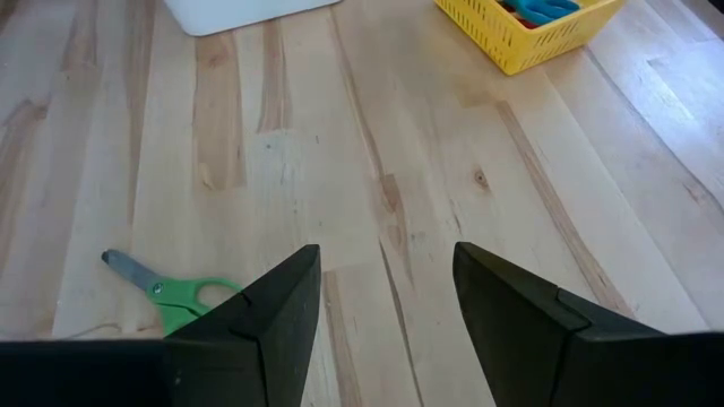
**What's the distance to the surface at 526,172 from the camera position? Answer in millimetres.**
approx. 273 mm

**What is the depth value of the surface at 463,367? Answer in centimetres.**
approx. 21.2 cm

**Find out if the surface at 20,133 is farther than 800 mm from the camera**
nope

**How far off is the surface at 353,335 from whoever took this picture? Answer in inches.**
approx. 8.9 in

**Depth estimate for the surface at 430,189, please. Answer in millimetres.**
approx. 271 mm

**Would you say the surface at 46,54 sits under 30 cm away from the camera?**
nope

